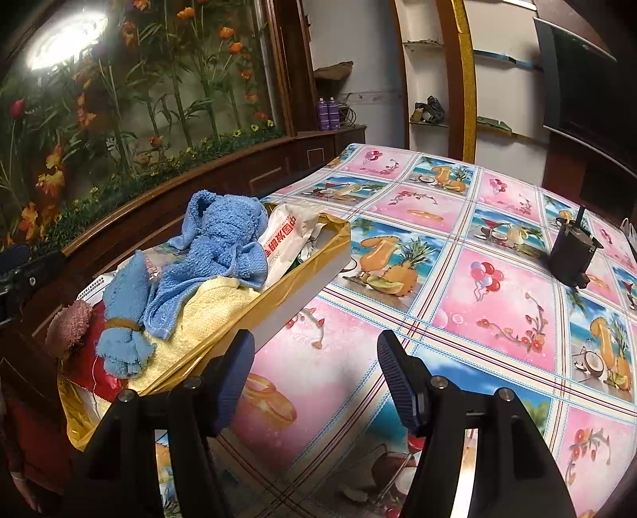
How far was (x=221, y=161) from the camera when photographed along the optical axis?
981mm

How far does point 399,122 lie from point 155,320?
67.15 inches

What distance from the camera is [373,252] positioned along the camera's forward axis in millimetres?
259

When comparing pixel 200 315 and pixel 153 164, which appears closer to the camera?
pixel 200 315

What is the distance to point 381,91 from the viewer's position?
4.224 feet

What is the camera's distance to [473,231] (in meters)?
0.269

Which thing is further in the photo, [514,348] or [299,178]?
[299,178]

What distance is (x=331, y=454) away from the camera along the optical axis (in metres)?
0.111

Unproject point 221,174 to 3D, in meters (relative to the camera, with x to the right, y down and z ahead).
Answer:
(-0.431, -0.437, 1.006)

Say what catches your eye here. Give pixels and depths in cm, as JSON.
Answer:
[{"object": "yellow tray", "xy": [319, 255], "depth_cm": 19.3}]

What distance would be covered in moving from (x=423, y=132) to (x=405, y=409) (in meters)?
1.581

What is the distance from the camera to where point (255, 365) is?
16.6cm

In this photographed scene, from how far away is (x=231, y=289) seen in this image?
0.150 m

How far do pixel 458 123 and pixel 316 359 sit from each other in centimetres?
149.7

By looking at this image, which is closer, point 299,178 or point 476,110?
point 299,178

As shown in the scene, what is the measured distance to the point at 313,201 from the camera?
38.1 centimetres

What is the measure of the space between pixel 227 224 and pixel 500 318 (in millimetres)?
237

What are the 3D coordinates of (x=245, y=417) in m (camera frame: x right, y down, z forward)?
(-0.046, 0.095, 0.134)
